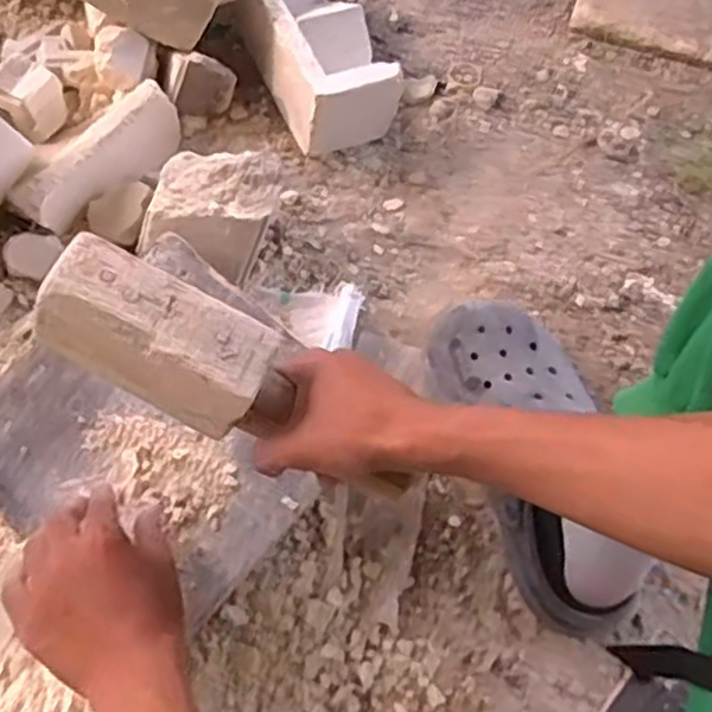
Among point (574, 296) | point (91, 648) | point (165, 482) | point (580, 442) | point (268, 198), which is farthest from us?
point (574, 296)

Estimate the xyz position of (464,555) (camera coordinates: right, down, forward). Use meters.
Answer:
(0.086, 0.155, 0.678)

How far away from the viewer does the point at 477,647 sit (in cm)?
65.4

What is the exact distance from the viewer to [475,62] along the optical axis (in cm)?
86.9

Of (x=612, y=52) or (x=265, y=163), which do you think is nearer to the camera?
(x=265, y=163)

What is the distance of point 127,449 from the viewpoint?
60.8 centimetres

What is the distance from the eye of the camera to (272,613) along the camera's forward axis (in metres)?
0.621

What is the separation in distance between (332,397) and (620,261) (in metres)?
0.427

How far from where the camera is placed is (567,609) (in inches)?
24.82

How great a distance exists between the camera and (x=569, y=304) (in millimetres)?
768

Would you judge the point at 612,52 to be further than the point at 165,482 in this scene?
Yes

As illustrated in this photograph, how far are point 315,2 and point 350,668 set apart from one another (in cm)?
65.2

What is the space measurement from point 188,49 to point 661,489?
0.624m

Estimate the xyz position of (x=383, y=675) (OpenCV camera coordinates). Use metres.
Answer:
(0.020, 0.235, 0.646)

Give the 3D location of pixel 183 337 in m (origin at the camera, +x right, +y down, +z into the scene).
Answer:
(-0.099, -0.011, 0.458)

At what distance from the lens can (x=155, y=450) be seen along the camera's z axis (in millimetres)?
608

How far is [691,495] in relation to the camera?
0.388 metres

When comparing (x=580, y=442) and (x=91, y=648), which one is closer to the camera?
(x=580, y=442)

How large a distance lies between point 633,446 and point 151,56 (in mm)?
627

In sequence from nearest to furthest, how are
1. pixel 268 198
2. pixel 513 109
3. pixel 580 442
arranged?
pixel 580 442
pixel 268 198
pixel 513 109

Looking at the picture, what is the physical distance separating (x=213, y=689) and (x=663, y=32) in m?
0.774

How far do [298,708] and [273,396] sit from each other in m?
0.250

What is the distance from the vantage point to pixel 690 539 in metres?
0.395
